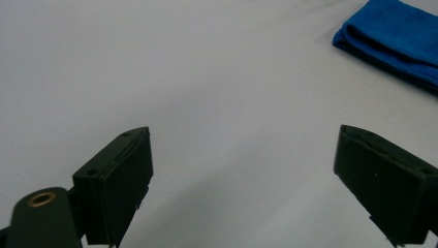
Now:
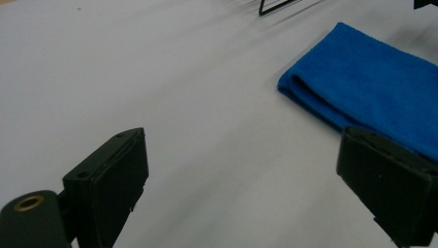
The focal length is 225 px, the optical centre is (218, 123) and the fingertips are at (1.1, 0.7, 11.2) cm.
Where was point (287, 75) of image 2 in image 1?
[343, 28]
